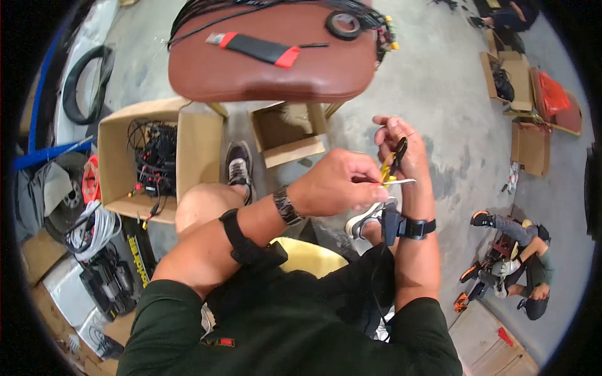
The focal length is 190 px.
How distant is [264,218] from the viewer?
227mm

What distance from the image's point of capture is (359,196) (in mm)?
218

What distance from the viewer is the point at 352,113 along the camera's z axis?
732 mm

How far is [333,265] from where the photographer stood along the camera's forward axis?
21.34 inches

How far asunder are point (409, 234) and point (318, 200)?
0.674 feet

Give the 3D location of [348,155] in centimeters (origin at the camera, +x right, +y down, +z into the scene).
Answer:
(5.0, -4.2, 22.2)

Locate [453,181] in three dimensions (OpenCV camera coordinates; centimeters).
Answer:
(83.6, -5.3, 85.7)

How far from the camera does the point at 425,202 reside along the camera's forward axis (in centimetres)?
28.6

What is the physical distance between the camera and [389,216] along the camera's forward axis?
12.49 inches

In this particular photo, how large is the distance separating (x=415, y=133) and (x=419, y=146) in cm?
2.5

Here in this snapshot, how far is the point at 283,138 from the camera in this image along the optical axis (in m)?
0.674

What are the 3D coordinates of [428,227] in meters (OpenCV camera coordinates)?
(0.217, 0.064, 0.289)

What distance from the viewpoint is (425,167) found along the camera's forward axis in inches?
10.96

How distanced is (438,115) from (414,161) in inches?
30.26

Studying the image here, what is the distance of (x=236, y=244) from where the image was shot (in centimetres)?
23.1
